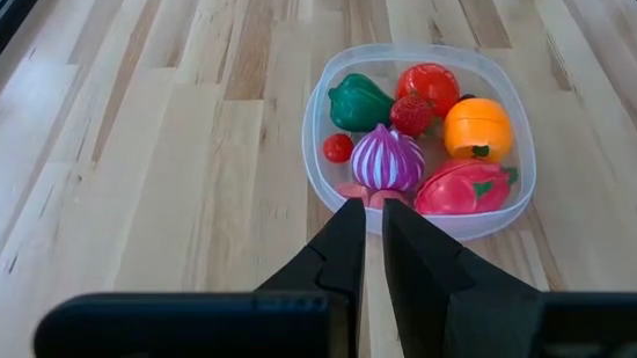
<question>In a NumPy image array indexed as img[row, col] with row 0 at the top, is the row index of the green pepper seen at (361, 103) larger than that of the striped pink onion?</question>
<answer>no</answer>
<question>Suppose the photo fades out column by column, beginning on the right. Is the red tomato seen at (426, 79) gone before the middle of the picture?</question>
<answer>yes</answer>
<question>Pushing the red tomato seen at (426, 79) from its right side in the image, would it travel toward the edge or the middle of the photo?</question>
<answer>the middle</answer>
